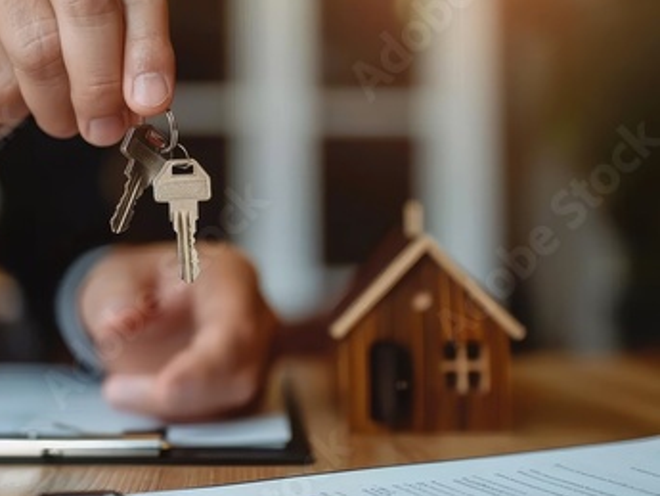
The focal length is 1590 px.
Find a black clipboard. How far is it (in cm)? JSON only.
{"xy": [138, 458], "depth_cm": 79.8}
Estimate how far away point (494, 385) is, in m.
0.878
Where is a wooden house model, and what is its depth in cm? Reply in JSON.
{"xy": [421, 341], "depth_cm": 87.6}
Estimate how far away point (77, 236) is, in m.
1.261
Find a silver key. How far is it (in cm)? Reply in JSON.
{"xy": [184, 205], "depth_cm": 72.7}
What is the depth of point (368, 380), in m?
0.875
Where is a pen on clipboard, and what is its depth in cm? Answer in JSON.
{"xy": [56, 447], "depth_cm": 80.6}
